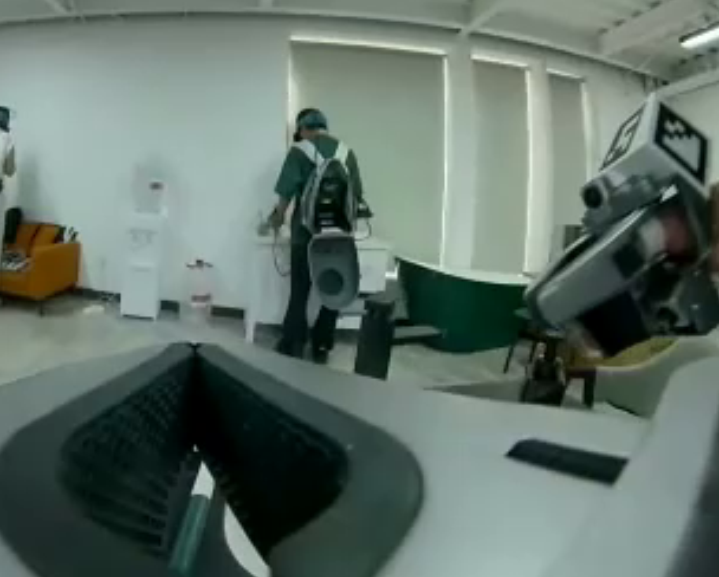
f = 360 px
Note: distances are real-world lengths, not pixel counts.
If I drew a straight line from the spot at 294,161 to the spot at 400,351, how long would it be? -> Looks like 1.7 m.
Say the depth of the spot at 294,161. -> I'd say 2.2 m.
Please report the distance between the lens and the spot at 400,351. -> Approximately 3.1 m.
What's the depth to the spot at 476,355? -> Looks like 3.1 m.
How far do you reckon the spot at 476,355 is from the spot at 339,55? -> 2.9 m or so.
Say the depth of the spot at 339,55. -> Roughly 3.0 m from the viewpoint.
Would the spot at 332,107 be more than 1 m from the camera in this shot? -> Yep.
